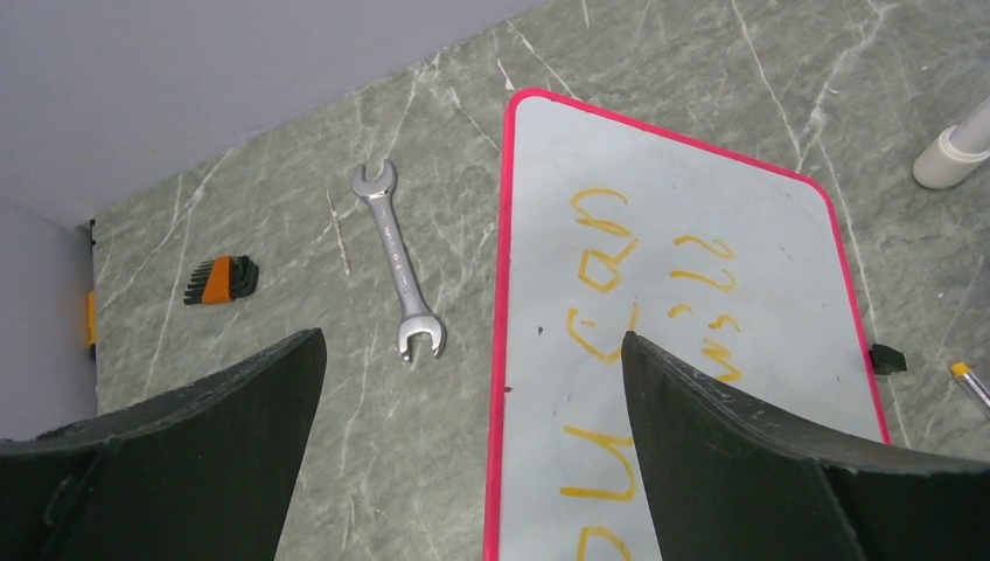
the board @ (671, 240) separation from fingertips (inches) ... 8.5
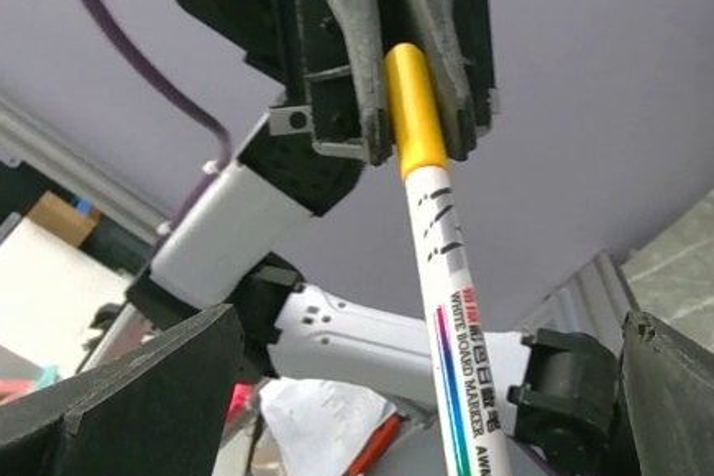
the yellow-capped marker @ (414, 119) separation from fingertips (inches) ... 1.9
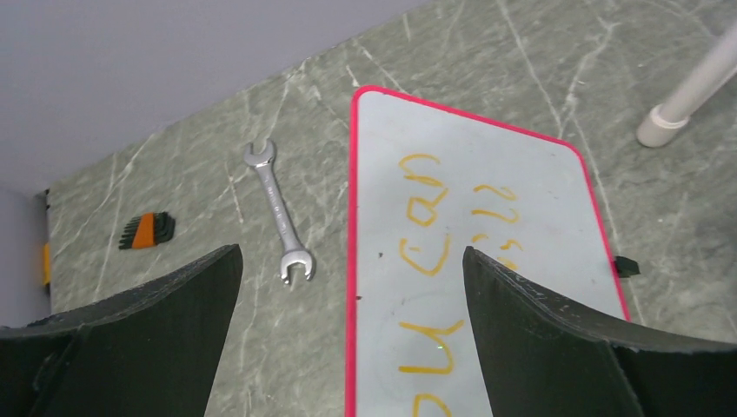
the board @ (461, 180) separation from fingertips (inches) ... 8.5
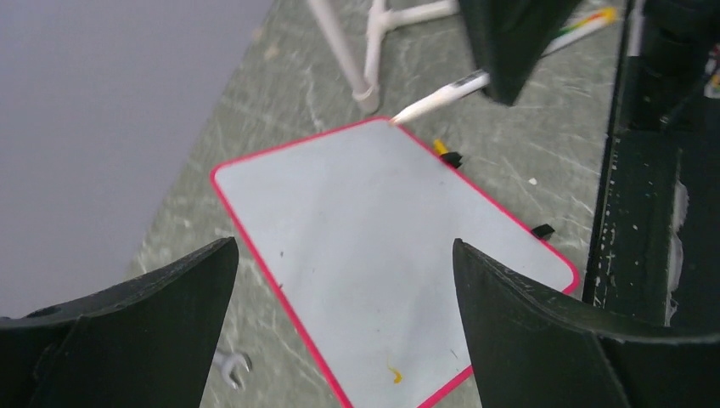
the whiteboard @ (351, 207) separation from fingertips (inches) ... 10.7
